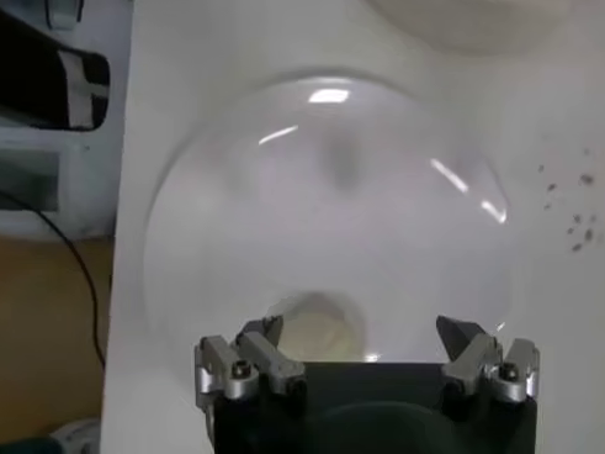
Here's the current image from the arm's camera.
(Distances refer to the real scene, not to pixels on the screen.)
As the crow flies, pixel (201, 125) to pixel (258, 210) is 4 inches.
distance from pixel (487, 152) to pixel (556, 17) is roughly 7 inches
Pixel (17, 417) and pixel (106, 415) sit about 39 inches from each other.
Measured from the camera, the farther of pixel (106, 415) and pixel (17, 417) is pixel (17, 417).
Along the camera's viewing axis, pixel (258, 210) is 14 inches out.
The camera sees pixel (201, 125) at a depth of 15 inches.
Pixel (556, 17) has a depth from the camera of 16 inches.
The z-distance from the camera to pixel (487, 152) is 15 inches.
